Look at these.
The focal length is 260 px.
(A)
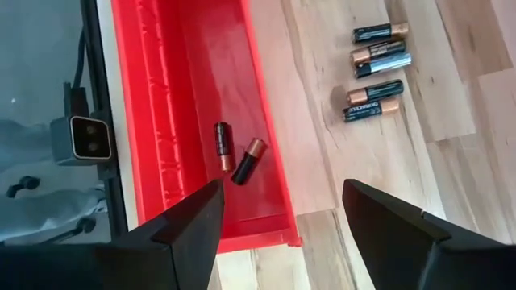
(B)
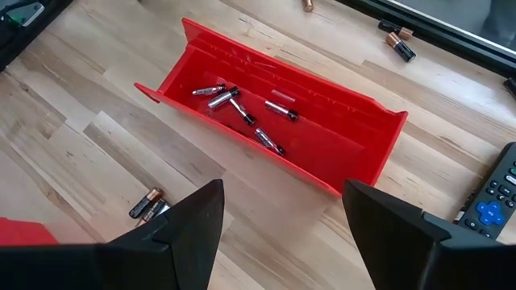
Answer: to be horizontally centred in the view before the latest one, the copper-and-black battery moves left.
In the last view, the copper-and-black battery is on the right.
